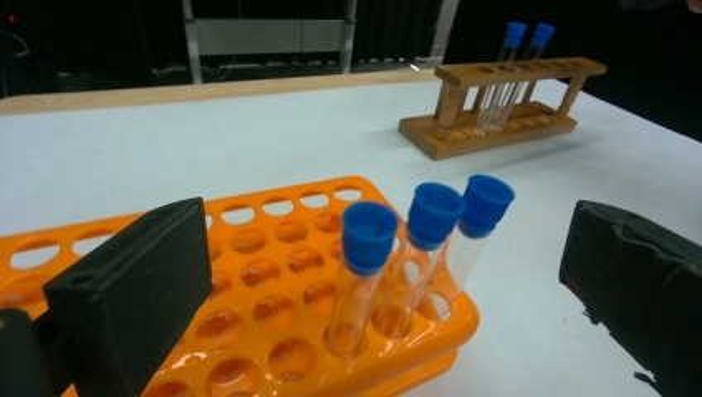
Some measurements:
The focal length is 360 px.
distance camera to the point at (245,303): 15.4cm
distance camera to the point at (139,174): 29.1cm
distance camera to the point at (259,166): 32.2cm
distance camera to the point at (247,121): 38.3cm
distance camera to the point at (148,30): 185.0cm
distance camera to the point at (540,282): 25.3cm
